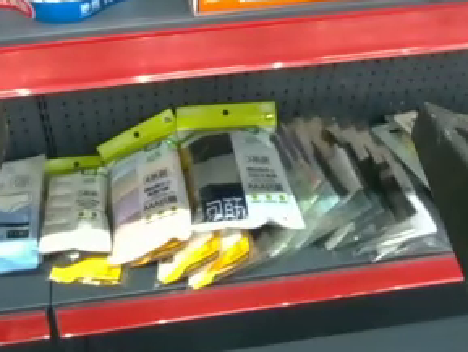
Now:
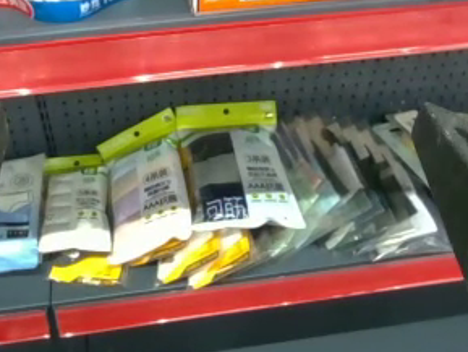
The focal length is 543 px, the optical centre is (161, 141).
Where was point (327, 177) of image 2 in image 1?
[327, 178]
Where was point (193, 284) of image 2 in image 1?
[193, 285]
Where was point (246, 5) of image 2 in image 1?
[246, 6]
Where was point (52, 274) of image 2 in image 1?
[52, 275]
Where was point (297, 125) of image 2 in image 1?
[296, 126]
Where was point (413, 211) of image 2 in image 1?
[413, 212]
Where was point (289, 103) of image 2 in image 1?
[288, 103]
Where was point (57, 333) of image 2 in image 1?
[57, 333]
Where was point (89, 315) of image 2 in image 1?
[90, 315]
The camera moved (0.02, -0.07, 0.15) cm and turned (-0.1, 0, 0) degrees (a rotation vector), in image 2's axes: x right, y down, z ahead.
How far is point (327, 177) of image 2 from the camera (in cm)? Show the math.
Same point in image 1: (327, 178)
Lens distortion: small
With the camera's turn undone = (327, 178) rotated by (0.1, 0, 0) degrees = (327, 177)
Shift in x = 327 - 327 = 0 px, too small to triangulate
Depth by eye ~ 80.3 cm
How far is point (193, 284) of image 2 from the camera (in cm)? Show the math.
Same point in image 1: (193, 285)
Lens distortion: small
With the camera's turn undone = (193, 285) rotated by (0.1, 0, 0) degrees = (193, 284)
Shift in x = 193 - 193 = 0 px, too small to triangulate
Depth by eye ~ 70.7 cm
